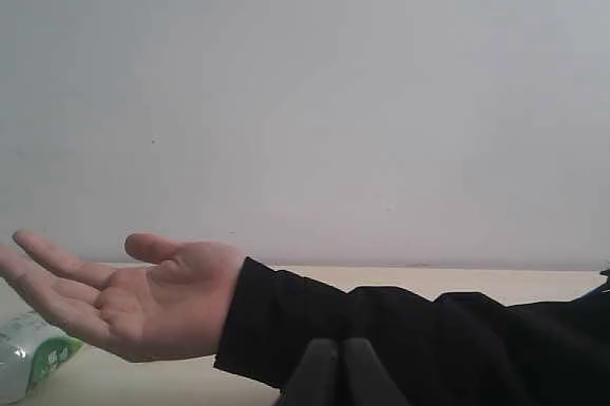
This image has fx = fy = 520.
Q: Determine the axial distance between the fingertips and the sleeve seen at (x=474, y=370). I need it in cm.
A: 15.6 centimetres
